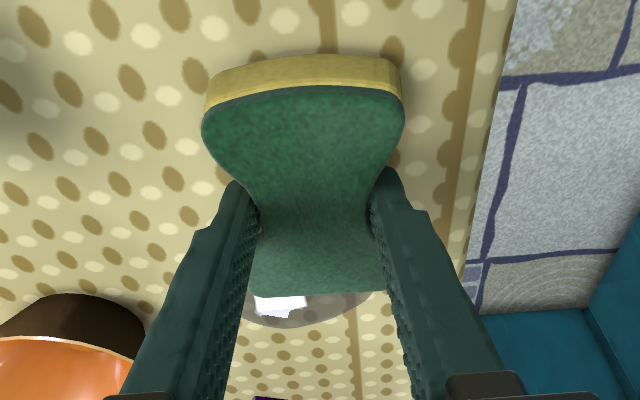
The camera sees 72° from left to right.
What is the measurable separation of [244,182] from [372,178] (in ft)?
0.135

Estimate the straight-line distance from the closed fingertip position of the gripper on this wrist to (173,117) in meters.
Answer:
0.067

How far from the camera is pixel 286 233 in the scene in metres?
0.161

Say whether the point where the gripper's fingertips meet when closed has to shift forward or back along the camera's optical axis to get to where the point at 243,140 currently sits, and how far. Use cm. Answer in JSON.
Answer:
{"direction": "back", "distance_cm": 3.5}

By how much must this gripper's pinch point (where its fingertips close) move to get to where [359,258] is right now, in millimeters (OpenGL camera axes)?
(18, -26, -4)

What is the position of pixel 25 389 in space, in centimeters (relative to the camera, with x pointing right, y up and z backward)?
(-18.9, -12.1, -28.1)

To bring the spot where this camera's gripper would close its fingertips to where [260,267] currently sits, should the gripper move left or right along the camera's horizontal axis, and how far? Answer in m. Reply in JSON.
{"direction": "left", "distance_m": 0.021}

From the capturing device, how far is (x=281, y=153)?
13.8cm

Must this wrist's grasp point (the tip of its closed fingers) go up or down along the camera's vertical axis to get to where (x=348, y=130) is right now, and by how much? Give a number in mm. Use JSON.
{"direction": "up", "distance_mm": 18}

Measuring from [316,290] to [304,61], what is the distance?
96 mm

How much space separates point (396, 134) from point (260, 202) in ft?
0.165

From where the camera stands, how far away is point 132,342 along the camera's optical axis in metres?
0.251

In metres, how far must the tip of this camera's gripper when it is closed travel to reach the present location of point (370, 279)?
0.045

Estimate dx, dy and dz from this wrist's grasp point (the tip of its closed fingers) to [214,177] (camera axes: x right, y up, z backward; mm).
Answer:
(-46, 7, -35)

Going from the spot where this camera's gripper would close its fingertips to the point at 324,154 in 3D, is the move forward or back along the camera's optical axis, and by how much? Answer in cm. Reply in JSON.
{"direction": "back", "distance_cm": 3.0}

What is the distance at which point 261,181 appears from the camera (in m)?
0.143

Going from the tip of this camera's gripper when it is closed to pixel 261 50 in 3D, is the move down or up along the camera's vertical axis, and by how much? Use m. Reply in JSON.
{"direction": "up", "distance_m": 0.052}

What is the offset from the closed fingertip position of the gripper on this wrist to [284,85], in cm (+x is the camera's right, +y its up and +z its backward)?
(-0.8, 3.1, 3.6)

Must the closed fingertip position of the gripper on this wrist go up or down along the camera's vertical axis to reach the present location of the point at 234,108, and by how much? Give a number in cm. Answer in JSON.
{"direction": "up", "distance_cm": 2.3}

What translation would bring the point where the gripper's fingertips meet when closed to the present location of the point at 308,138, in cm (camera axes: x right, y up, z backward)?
(-0.1, 1.6, 3.4)
